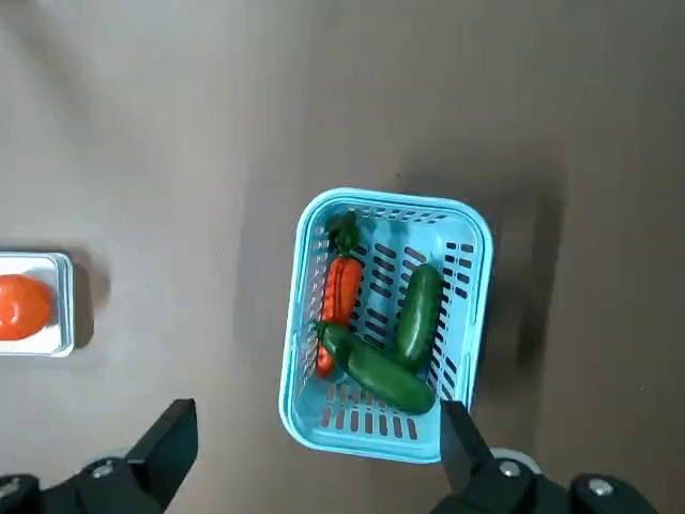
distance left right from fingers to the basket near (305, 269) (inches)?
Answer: Left by 1.3 in.
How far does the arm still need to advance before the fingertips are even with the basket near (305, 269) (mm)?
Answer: About 278 mm.
